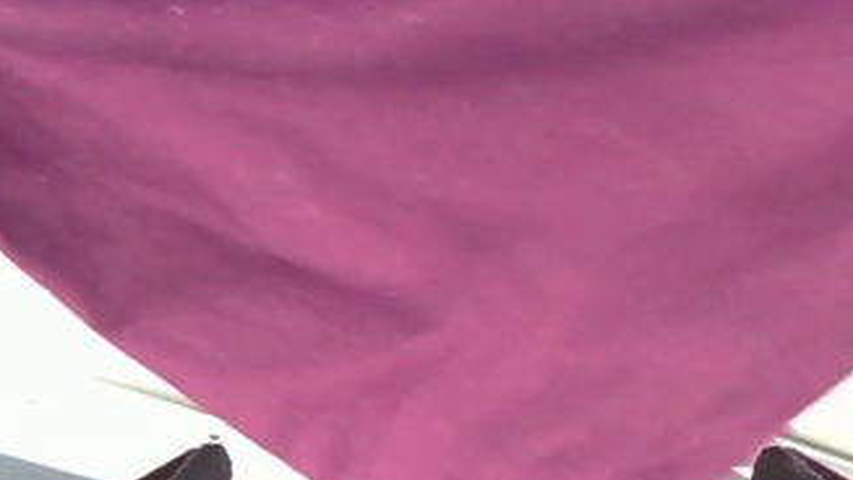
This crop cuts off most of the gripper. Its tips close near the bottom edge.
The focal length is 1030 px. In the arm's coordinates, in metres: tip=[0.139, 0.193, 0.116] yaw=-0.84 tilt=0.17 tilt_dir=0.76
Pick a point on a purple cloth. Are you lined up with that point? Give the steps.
Purple cloth: at (499, 90)
Going straight down, the gripper lands at: (497, 112)
Error right in the image ≈ 0.000 m
Error up in the image ≈ 0.006 m
Image right, in the arm's axes = (cos(yaw), sin(yaw)) = (cos(-0.84), sin(-0.84)) = (0.667, -0.745)
Image up, in the arm's axes = (-sin(yaw), cos(yaw)) = (0.745, 0.667)
Move = error right × image right + error up × image up = 0.000 × (0.667, -0.745) + 0.006 × (0.745, 0.667) = (0.004, 0.004) m
Goal = tip + move = (0.139, 0.193) + (0.004, 0.004) = (0.143, 0.197) m
Length of the move = √(0.004² + 0.004²) = 0.006 m
Lined up (within 0.02 m)? 0.006 < 0.02, so yes
